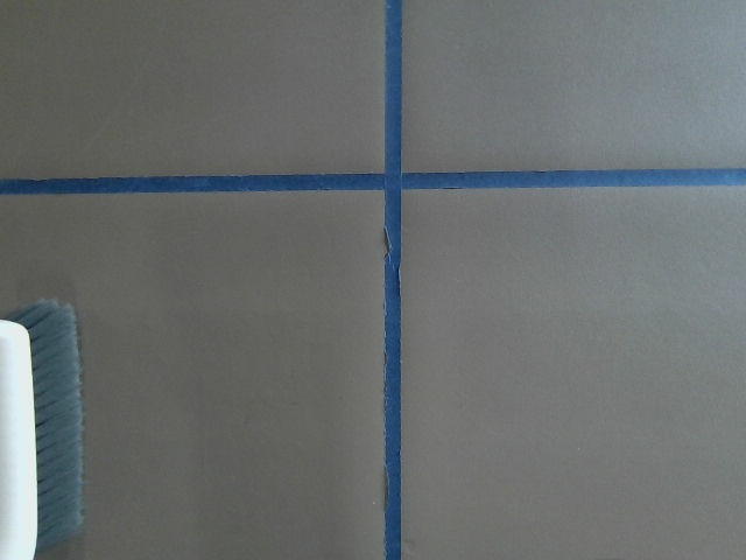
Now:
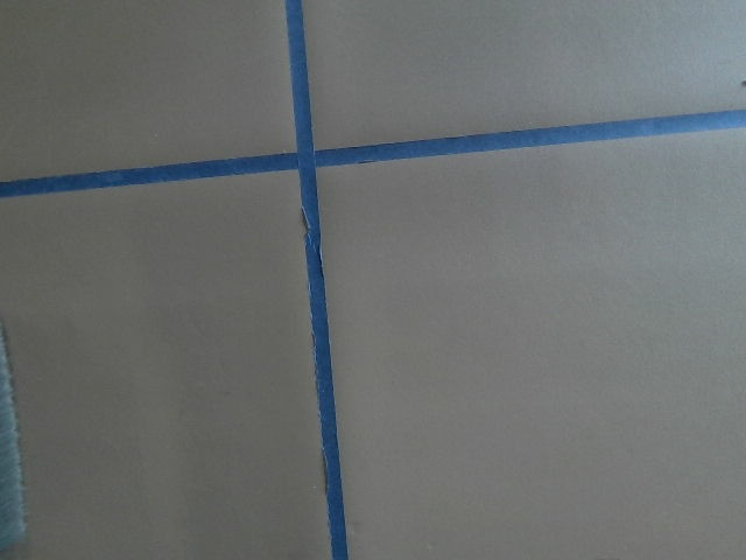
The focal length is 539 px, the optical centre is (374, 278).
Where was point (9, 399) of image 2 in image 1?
[78, 393]
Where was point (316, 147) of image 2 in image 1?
[404, 170]
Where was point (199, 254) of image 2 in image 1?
[279, 265]
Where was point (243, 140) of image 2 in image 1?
[332, 157]
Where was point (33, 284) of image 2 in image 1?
[111, 281]
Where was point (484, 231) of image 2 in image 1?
[562, 265]
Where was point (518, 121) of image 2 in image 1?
[604, 161]
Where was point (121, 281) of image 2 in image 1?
[200, 285]
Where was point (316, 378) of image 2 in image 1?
[384, 396]
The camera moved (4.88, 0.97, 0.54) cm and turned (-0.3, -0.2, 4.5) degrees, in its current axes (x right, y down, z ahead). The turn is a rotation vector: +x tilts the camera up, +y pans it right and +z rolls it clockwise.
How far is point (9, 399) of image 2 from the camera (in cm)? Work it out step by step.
In image 1: (78, 393)
Lens distortion: small
With the camera's turn undone = (78, 393) rotated by (0.3, 0.2, -4.5) degrees = (91, 413)
Shift in x = 91 - 9 = 82 px
Pixels from centre = 91 - 374 = -283 px
Depth = (focal length · move right - pixels from centre · move ahead) / shift = (539 · 4.88 - (-283) · 0.54) / 82 = (2630.32 - (-152.82)) / 82 = 2783.14 / 82 = 33.9 cm
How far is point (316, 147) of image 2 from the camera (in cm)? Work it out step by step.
In image 1: (404, 170)
Lens distortion: small
With the camera's turn undone = (404, 170) rotated by (0.3, 0.2, -4.5) degrees = (397, 165)
Shift in x = 397 - 316 = 81 px
Pixels from centre = 397 - 374 = 23 px
Depth = (focal length · move right - pixels from centre · move ahead) / shift = (539 · 4.88 - 23 · 0.54) / 81 = (2630.32 - 12.42) / 81 = 2617.9 / 81 = 32.3 cm
